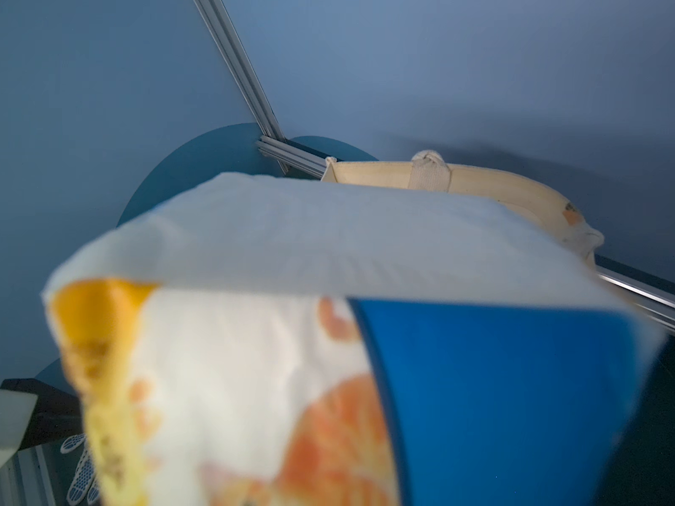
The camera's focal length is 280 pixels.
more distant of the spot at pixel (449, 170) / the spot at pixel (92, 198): The spot at pixel (92, 198).
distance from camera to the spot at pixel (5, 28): 344 millimetres.
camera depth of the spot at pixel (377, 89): 421 millimetres.
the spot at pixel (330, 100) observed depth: 502 millimetres.
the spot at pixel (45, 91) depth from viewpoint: 394 millimetres.
